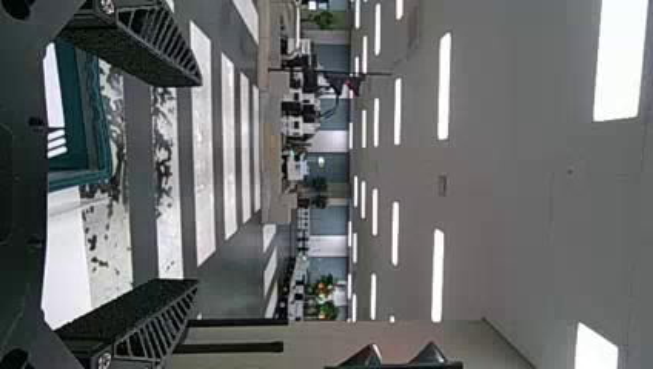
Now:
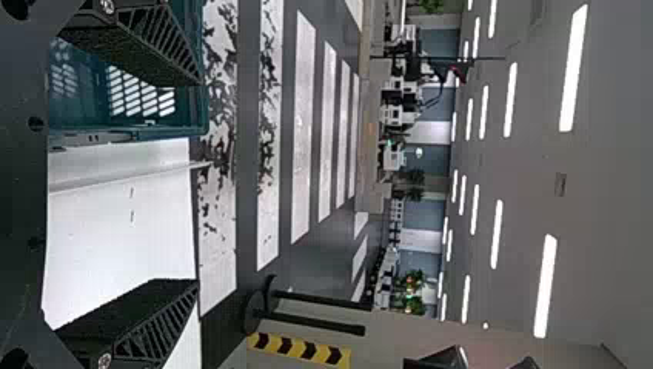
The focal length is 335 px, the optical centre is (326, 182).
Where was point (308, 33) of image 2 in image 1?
[203, 44]
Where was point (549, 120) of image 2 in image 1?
[430, 129]
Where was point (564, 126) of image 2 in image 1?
[442, 134]
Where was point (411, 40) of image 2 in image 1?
[307, 54]
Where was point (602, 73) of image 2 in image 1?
[466, 90]
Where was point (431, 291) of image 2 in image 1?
[342, 293]
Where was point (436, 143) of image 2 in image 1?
[336, 152]
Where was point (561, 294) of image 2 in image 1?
[450, 280]
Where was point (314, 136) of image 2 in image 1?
[216, 150]
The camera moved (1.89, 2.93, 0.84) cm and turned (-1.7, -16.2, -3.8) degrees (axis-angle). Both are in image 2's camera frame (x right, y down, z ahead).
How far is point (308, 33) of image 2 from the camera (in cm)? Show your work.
Match in image 1: (203, 44)
Lens distortion: small
Without the rotation = (203, 44) rotated by (1.7, 16.2, 3.8) degrees = (311, 36)
Shift in x = 311 - 308 = 3 px, too small to triangulate
Depth by eye ~ 338.0 cm
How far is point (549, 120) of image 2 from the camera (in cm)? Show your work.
Match in image 1: (430, 129)
Lens distortion: small
Without the rotation = (430, 129) rotated by (1.7, 16.2, 3.8) degrees = (553, 122)
Shift in x = 553 - 549 = 4 px, too small to triangulate
Depth by eye ~ 402.4 cm
